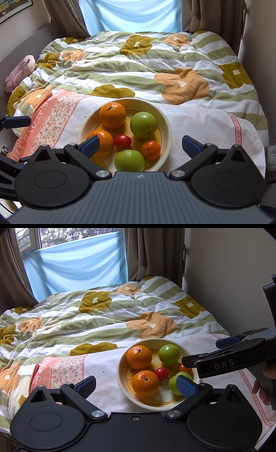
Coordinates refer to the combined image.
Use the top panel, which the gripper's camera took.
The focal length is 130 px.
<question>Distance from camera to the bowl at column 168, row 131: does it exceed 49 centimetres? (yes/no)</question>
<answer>No</answer>
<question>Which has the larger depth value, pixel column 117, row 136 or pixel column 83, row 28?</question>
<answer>Pixel column 83, row 28</answer>
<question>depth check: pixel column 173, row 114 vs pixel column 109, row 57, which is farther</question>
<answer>Pixel column 109, row 57</answer>
